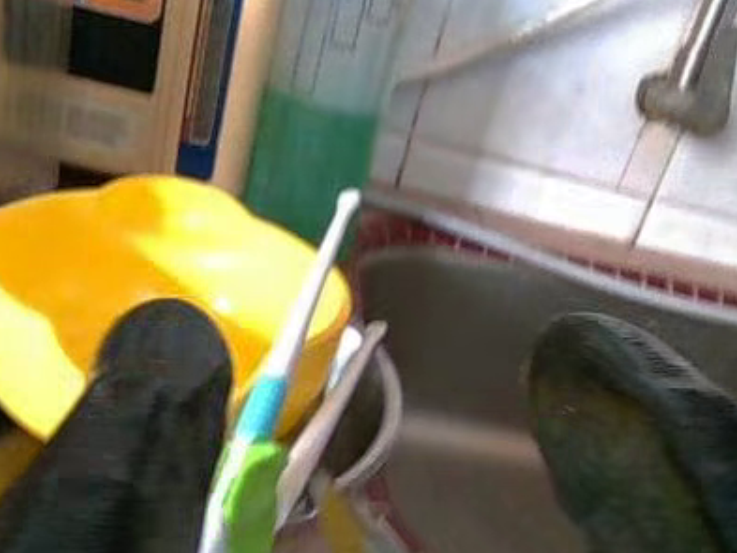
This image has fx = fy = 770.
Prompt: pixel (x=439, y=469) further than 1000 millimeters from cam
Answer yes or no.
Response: No

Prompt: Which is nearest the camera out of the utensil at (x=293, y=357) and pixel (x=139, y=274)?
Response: The utensil at (x=293, y=357)

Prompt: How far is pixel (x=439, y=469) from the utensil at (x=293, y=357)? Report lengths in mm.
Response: 365 millimeters

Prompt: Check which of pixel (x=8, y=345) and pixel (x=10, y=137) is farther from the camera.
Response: Pixel (x=10, y=137)

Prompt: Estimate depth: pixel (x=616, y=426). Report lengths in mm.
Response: 81 millimeters

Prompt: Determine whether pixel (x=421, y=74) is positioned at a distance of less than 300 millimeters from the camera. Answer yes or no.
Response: No

